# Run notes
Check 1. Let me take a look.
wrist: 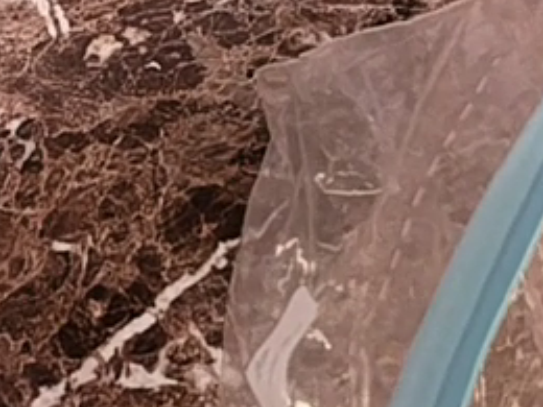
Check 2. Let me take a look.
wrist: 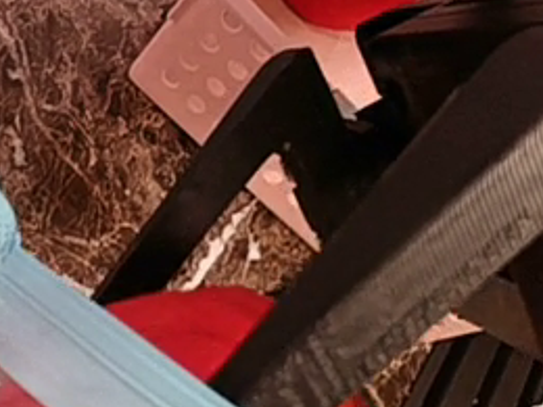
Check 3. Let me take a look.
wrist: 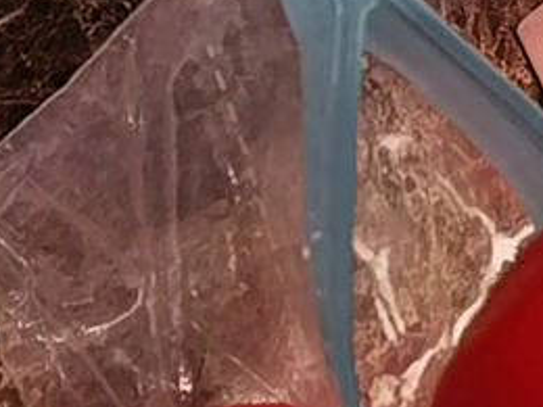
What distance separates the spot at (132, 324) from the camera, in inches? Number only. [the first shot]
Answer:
9.9
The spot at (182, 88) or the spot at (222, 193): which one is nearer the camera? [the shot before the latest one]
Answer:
spot at (222, 193)
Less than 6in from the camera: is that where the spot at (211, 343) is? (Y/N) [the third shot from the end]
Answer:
N.
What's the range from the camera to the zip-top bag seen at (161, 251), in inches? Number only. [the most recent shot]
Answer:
7.5
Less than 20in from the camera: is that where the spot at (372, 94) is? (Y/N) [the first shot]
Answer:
Y.
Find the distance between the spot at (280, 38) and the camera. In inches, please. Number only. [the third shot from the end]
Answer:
11.7
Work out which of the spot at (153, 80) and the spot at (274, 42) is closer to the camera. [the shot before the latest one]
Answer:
spot at (274, 42)
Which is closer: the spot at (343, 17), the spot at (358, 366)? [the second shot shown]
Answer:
spot at (358, 366)
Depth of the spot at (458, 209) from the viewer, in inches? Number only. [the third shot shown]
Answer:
10.3
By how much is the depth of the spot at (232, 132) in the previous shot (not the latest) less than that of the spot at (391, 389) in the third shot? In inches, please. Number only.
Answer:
3.2
